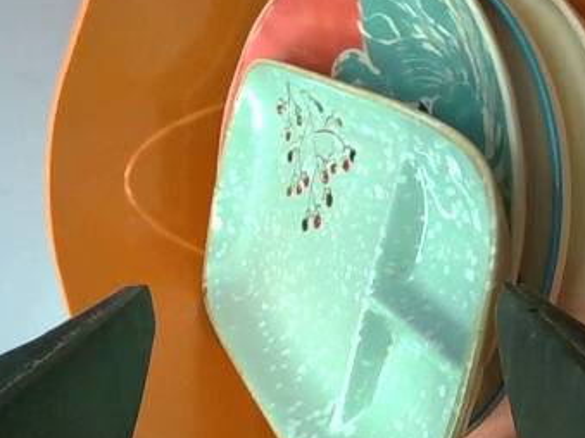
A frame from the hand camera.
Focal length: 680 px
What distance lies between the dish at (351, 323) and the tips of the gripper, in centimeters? Distance is 10.2 cm.
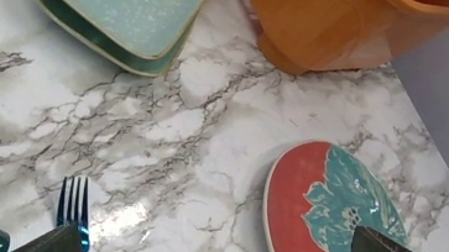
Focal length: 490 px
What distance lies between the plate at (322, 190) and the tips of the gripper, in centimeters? Distance is 38.6 cm.
